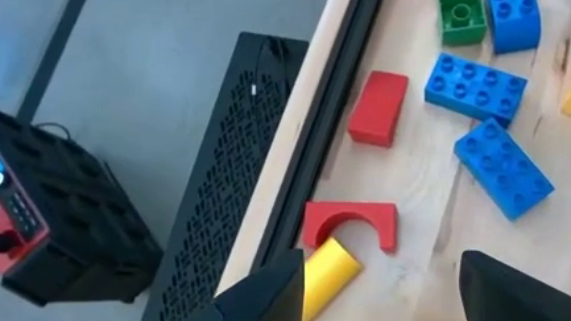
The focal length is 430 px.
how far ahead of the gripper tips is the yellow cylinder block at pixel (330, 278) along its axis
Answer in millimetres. 146 millimetres
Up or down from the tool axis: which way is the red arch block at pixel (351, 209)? down
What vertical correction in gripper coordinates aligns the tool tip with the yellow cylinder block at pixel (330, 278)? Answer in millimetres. 93 millimetres down
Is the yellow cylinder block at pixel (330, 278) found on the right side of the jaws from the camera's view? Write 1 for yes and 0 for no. 0
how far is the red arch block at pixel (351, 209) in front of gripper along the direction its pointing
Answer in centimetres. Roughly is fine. 17 centimetres
